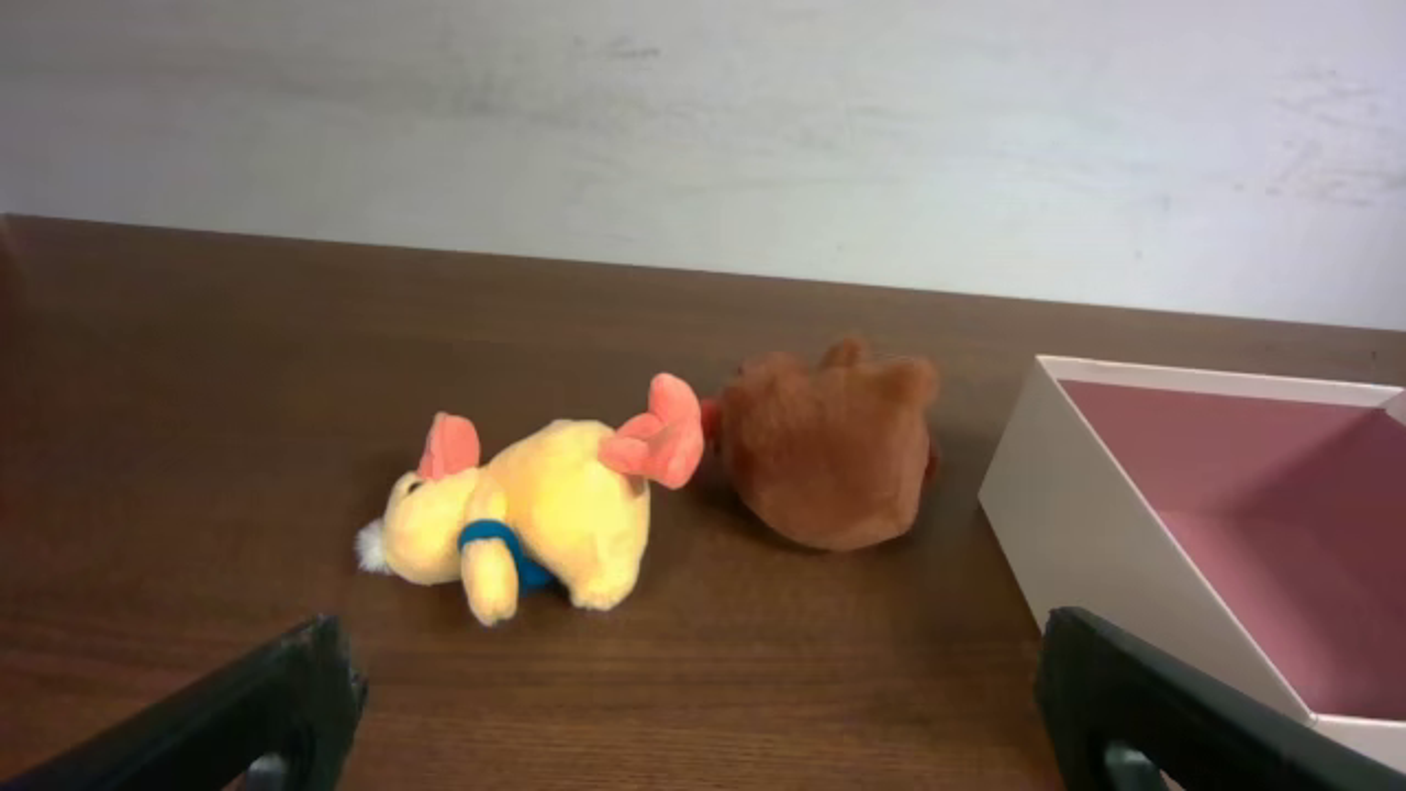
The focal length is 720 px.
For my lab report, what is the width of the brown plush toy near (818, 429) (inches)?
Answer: 3.8 inches
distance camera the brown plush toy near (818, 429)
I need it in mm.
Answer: 328 millimeters
